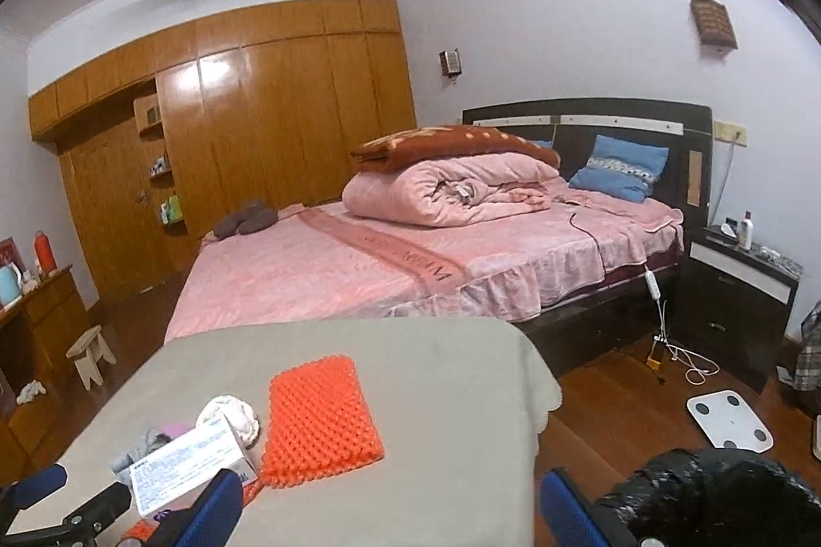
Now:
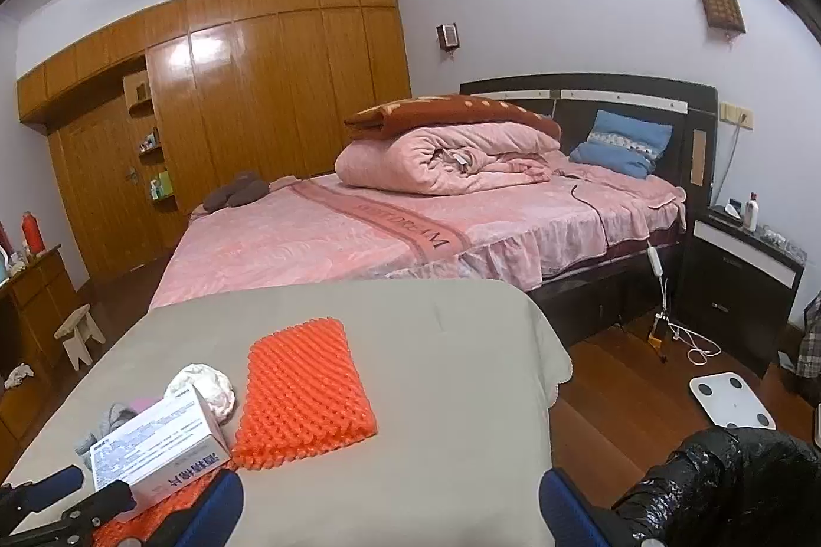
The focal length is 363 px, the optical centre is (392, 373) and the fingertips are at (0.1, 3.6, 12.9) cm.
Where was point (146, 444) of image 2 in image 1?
[184, 465]
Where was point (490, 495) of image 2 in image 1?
[478, 514]
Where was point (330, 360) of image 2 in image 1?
[342, 394]
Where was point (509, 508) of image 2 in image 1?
[495, 526]
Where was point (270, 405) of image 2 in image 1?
[291, 432]
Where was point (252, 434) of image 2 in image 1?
[276, 457]
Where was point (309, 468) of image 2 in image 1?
[326, 487]
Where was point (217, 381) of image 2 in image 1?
[243, 411]
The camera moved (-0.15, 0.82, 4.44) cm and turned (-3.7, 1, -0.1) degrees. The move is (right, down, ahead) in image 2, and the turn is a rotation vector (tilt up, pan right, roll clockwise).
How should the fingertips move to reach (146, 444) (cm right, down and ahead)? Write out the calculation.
Match in image 1: (184, 465)
Lens distortion: too large to triangulate
Depth ~ 19.5 cm
Right of the camera ~ -16.1 cm
Down from the camera ~ 4.7 cm
From the fingertips = (right, down, depth) - fingertips = (-16.1, 4.7, 19.5) - (0.1, 3.6, 12.9) = (-16.2, 1.1, 6.6) cm
Would closing now pinch that exact spot? no
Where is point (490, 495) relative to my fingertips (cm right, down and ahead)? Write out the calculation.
Match in image 1: (478, 514)
Lens distortion: small
Without the rotation = (478, 514) rotated by (3.7, -1, 0.1) degrees = (469, 487)
Disparity in x = 469 - 490 = -21 px
Pixels from centre = 469 - 392 = 77 px
Depth = (focal length * move right - pixels from centre * move ahead) / disparity = (363 * (-0.15) - 77 * 4.44) / (-21) = (-54.45 - 341.88) / (-21) = -396.33 / (-21) = 18.9 cm
Right of the camera ~ 5.5 cm
Down from the camera ~ 6.8 cm
From the fingertips = (right, down, depth) - fingertips = (5.5, 6.8, 18.9) - (0.1, 3.6, 12.9) = (5.4, 3.2, 6.0) cm
Would closing now pinch that exact spot? no
